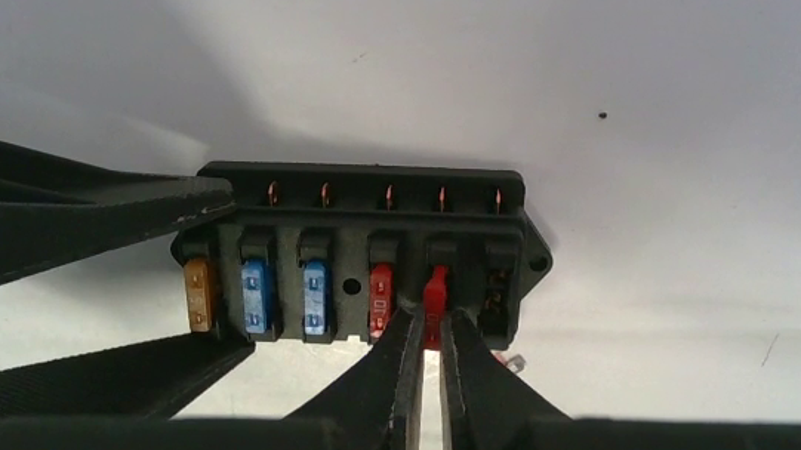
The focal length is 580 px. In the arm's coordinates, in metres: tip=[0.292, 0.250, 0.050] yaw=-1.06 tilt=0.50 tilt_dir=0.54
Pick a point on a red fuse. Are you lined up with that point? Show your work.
Red fuse: pixel (436, 290)
Spot straight below the gripper: (423, 295)
Gap right in the picture ~ 0.004 m
Gap up in the picture ~ 0.007 m
Picture right, in the arm's axes = (cos(yaw), sin(yaw)) = (cos(-1.06), sin(-1.06)) = (0.489, -0.872)
Picture up, in the arm's axes = (-sin(yaw), cos(yaw)) = (0.872, 0.489)
Move = gap right * picture right + gap up * picture up = 0.004 * (0.489, -0.872) + 0.007 * (0.872, 0.489) = (0.008, 0.000) m
Goal = tip + move = (0.292, 0.250) + (0.008, 0.000) = (0.300, 0.250) m
Length of the move = sqrt(0.008**2 + 0.000**2) = 0.008 m
Lined up (within 0.02 m)? 0.008 < 0.02, so yes
